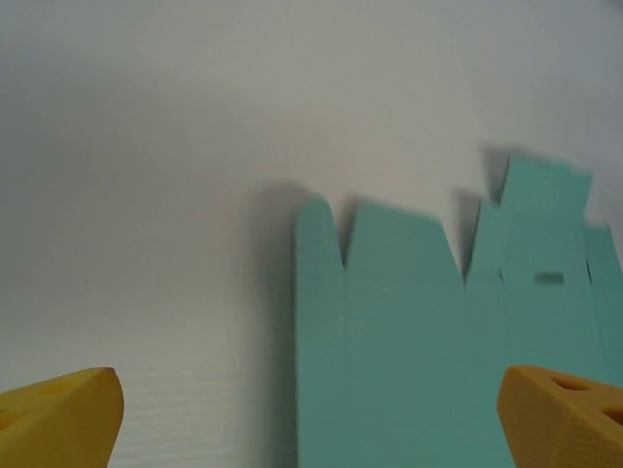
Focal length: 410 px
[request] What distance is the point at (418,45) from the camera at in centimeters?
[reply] 28.5 centimeters.
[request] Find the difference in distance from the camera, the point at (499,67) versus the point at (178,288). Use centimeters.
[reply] 17.5 centimeters.
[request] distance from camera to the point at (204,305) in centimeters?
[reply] 16.8 centimeters.
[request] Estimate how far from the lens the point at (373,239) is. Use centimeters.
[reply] 22.5 centimeters.
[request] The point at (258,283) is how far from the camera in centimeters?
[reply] 18.3 centimeters.
